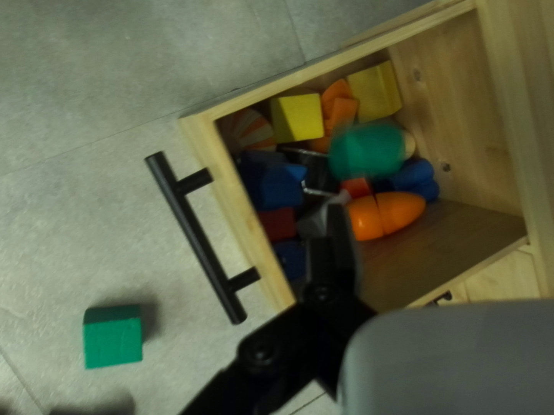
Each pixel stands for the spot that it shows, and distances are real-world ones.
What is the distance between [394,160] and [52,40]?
0.267 meters

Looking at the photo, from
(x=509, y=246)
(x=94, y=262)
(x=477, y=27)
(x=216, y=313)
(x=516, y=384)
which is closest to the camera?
(x=516, y=384)

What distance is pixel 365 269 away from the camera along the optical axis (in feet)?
0.981

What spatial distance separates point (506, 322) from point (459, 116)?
9.84 inches

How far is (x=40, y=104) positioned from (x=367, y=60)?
9.83 inches

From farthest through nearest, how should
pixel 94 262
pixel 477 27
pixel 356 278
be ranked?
pixel 94 262 > pixel 477 27 > pixel 356 278

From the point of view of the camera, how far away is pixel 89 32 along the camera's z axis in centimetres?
29.8

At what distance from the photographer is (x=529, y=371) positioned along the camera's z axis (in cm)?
6.6

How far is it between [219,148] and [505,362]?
152 millimetres

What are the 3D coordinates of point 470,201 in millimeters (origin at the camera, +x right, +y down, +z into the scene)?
(156, -5, 324)

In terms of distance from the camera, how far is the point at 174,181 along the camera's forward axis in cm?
25.9

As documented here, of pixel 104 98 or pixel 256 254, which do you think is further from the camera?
pixel 104 98

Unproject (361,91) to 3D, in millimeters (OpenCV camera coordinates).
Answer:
(69, -95, 332)

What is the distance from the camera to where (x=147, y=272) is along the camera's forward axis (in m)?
0.338

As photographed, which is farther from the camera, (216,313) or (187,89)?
(216,313)

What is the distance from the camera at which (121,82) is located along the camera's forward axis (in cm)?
31.0

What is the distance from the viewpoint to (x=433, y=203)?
354 millimetres

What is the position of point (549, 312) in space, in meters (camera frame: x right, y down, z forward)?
(0.053, 0.020, 0.078)

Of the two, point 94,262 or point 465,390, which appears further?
point 94,262

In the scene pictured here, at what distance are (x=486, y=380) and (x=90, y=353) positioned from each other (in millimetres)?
307

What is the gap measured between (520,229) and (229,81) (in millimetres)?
241

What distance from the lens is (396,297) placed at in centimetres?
25.5

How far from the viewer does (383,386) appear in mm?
68
